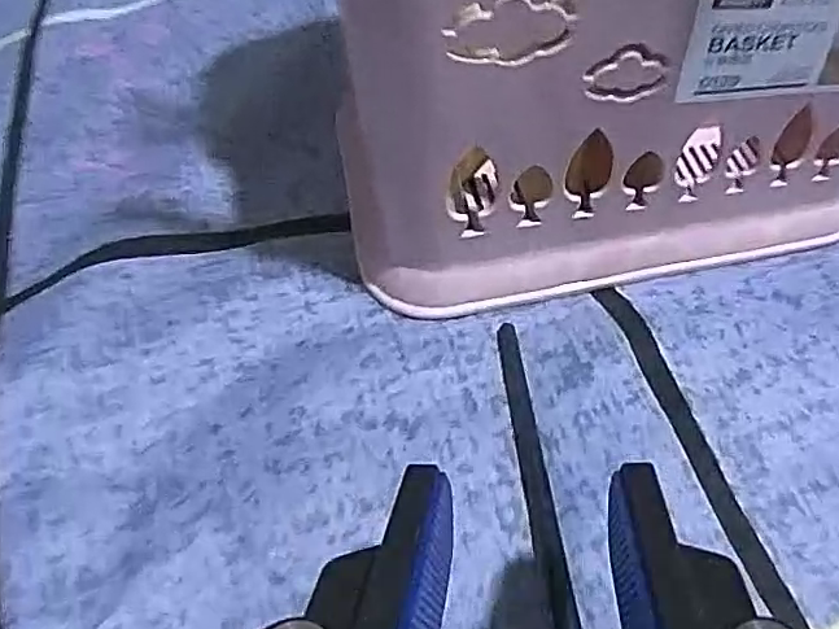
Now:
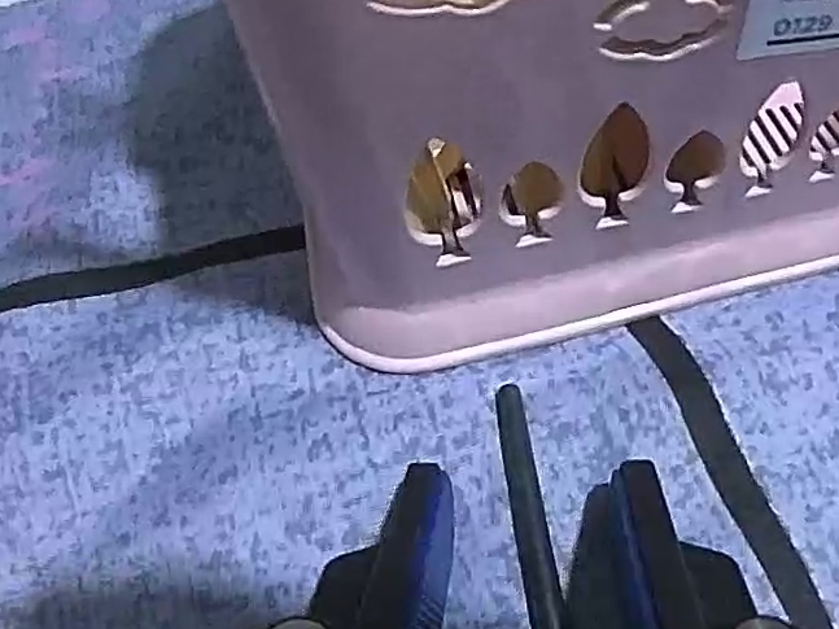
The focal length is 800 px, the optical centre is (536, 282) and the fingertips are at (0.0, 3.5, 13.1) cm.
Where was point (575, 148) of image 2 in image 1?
[563, 159]
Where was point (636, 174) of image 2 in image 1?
[602, 180]
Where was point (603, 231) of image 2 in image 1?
[578, 220]
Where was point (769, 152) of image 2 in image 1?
[696, 169]
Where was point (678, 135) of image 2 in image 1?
[633, 154]
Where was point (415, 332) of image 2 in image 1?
[440, 287]
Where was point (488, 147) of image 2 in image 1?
[507, 153]
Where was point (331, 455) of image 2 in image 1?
[377, 366]
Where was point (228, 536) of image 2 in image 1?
[298, 421]
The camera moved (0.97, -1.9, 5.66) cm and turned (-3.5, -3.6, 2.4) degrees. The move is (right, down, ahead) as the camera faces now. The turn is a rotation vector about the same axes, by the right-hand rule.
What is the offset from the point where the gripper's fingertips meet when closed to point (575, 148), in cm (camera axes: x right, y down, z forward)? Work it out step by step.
In image 1: (563, 159)
Lens distortion: small
Without the rotation = (563, 159) rotated by (3.5, 3.6, -2.4) degrees = (608, 106)
Parallax in y = 106 - 148 = -42 px
Pixels from centre = 106 - 282 = -176 px
Depth = (focal length * move down - pixels from centre * move ahead) / parallax = (800 * (-1.9) - (-176) * 5.66) / (-42) = (-1520 - (-996.16)) / (-42) = -523.84 / (-42) = 12.5 cm
Right of the camera = (x - centre x) * depth / focal length = (575 - 536) * 12.5 / 800 = 0.6 cm
Down from the camera = (y - centre y) * depth / focal length = (148 - 282) * 12.5 / 800 = -2.1 cm
From the fingertips = (right, down, depth) - fingertips = (0.6, -2.1, 12.5) - (0.0, 3.5, 13.1) = (0.6, -5.6, -0.6) cm
Between the fingers? no
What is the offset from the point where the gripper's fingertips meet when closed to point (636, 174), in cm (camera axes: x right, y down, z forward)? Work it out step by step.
In image 1: (602, 180)
Lens distortion: small
Without the rotation = (602, 180) rotated by (3.5, 3.6, -2.4) degrees = (648, 125)
Parallax in y = 125 - 174 = -49 px
Pixels from centre = 125 - 282 = -157 px
Depth = (focal length * move down - pixels from centre * move ahead) / parallax = (800 * (-1.9) - (-157) * 5.66) / (-49) = (-1520 - (-888.62)) / (-49) = -631.38 / (-49) = 12.9 cm
Right of the camera = (x - centre x) * depth / focal length = (636 - 536) * 12.9 / 800 = 1.6 cm
Down from the camera = (y - centre y) * depth / focal length = (174 - 282) * 12.9 / 800 = -1.7 cm
From the fingertips = (right, down, depth) - fingertips = (1.6, -1.7, 12.9) - (0.0, 3.5, 13.1) = (1.6, -5.2, -0.2) cm
Between the fingers? no
